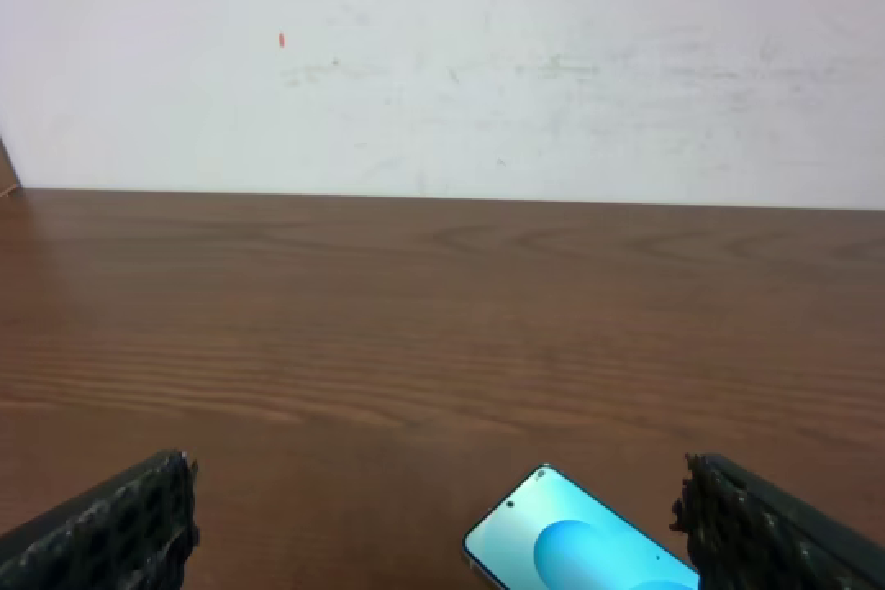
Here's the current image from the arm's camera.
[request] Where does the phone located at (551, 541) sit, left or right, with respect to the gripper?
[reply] For the phone located at (551, 541), it's right.
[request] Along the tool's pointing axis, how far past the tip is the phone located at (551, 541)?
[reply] 104 millimeters ahead.
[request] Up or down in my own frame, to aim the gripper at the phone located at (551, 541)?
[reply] Move the gripper down.
